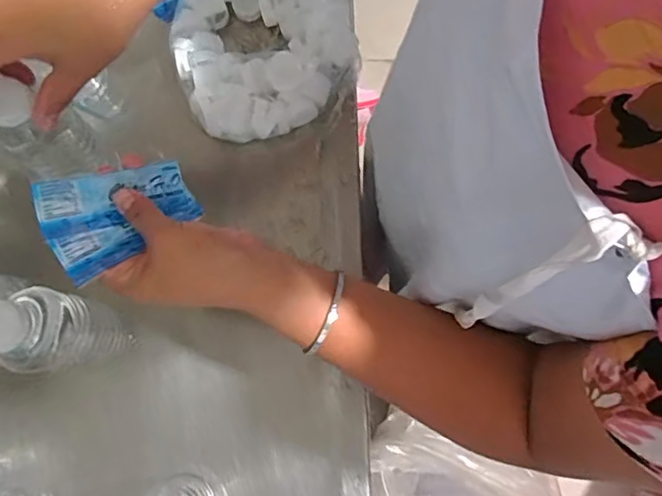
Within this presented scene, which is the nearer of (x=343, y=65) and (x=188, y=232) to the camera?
(x=188, y=232)

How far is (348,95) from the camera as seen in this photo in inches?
20.83

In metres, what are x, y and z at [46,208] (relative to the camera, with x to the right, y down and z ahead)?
(-0.178, -0.025, 0.346)

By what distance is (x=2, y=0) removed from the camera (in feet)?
1.038

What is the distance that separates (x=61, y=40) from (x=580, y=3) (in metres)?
0.292

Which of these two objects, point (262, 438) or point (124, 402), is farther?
point (124, 402)

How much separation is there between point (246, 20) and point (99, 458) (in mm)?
468

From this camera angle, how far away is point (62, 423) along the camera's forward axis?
56.6cm

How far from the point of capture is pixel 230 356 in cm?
50.9

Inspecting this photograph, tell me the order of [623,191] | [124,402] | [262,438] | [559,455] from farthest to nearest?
[124,402] → [262,438] → [559,455] → [623,191]

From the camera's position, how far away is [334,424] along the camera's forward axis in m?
0.491

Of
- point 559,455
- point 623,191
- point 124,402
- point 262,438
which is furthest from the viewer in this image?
point 124,402

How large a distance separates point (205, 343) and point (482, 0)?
0.374 m

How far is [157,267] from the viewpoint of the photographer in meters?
0.347

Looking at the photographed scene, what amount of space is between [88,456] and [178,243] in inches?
13.35

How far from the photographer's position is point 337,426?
490 millimetres

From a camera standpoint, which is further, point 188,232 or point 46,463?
point 46,463

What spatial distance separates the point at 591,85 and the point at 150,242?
0.265 m

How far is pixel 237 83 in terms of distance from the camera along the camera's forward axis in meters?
0.505

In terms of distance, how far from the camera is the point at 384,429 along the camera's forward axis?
23.07 inches

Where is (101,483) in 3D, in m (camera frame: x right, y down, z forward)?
(-0.223, 0.228, 0.546)

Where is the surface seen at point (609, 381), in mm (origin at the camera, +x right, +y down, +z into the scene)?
(134, 64, 263)

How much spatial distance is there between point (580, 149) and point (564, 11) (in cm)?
5.9
